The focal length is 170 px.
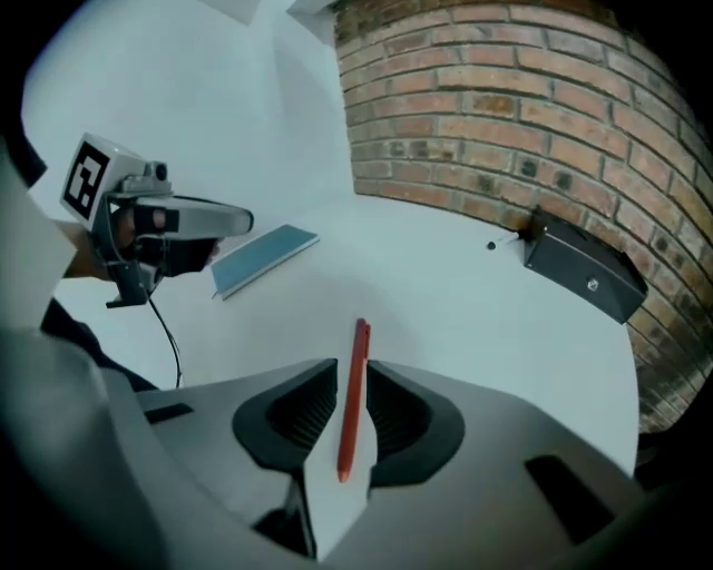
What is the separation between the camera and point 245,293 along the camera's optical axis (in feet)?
0.833

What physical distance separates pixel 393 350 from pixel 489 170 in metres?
0.410

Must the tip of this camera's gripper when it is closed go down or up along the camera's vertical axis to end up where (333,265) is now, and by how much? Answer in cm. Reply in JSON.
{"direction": "up", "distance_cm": 7.6}

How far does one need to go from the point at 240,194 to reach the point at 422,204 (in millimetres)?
490

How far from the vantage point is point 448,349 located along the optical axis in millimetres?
151

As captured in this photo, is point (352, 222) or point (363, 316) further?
point (352, 222)

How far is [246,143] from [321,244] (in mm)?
339

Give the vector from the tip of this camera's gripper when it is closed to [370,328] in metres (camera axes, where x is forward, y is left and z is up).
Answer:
(0.075, -0.024, -0.002)

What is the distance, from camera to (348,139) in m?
0.463

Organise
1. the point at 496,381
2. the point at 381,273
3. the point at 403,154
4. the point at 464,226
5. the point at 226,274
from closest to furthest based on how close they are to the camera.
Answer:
the point at 496,381, the point at 381,273, the point at 226,274, the point at 464,226, the point at 403,154

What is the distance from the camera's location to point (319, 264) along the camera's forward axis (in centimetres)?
28.2

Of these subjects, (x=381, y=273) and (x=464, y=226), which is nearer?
(x=381, y=273)

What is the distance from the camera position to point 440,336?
0.533ft

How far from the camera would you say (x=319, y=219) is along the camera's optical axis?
0.430 metres

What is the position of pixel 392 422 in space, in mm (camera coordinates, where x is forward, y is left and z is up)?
(71, -19, -74)

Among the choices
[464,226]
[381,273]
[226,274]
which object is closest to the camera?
[381,273]

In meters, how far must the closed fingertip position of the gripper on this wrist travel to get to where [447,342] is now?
0.115

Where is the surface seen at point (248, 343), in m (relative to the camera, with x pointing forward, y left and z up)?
(0.186, 0.134, -0.081)

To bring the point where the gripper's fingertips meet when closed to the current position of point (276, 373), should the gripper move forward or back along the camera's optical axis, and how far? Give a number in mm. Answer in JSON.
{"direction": "back", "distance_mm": 29}

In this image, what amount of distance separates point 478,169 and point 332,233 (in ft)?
1.183

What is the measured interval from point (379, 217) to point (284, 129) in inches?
14.08

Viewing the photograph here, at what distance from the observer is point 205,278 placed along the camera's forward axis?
0.309m

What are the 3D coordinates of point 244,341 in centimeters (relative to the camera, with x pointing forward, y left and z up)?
(18.8, 14.3, -8.0)

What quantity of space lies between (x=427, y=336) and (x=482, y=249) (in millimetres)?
213

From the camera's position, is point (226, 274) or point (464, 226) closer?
point (226, 274)

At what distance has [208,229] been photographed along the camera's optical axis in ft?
0.355

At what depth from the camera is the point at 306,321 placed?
0.201m
